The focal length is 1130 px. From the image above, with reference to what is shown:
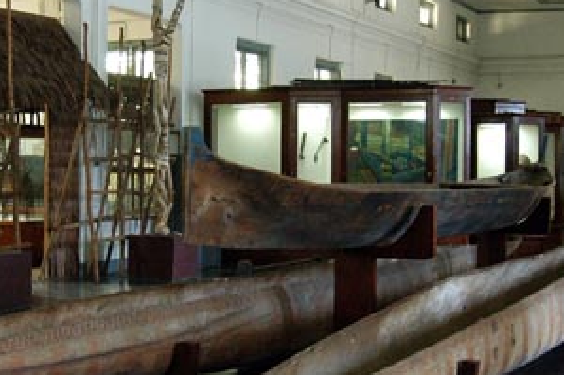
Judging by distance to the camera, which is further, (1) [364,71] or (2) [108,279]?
(1) [364,71]

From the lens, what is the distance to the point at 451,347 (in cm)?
450

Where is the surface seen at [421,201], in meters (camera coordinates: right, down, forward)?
(0.60, 0.06, 4.99)

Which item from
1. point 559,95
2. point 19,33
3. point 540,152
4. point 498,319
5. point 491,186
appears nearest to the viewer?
point 498,319

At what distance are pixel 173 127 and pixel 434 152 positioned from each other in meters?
3.82

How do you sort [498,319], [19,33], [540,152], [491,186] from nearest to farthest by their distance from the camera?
[498,319]
[491,186]
[19,33]
[540,152]

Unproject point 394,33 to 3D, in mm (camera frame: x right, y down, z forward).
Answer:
(2270, -3128, 23237)

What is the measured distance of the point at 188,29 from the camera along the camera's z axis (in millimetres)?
15508

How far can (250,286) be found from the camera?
545 cm

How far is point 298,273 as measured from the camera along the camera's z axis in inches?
228

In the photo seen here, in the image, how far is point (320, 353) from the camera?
4141 mm

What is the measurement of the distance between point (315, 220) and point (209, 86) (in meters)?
11.6

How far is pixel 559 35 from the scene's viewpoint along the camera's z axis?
94.2 feet

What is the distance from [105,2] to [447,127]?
574 cm

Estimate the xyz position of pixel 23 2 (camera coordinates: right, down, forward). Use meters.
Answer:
(-3.60, -2.58, 15.55)

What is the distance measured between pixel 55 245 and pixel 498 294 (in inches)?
287

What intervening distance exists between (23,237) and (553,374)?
27.6 ft

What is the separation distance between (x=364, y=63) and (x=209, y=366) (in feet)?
56.5

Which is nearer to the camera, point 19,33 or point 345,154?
point 19,33

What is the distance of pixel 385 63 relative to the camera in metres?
23.0

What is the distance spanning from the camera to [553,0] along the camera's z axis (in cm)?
2815

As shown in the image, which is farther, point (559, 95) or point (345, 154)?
point (559, 95)

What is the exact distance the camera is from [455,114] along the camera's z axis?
1682 centimetres
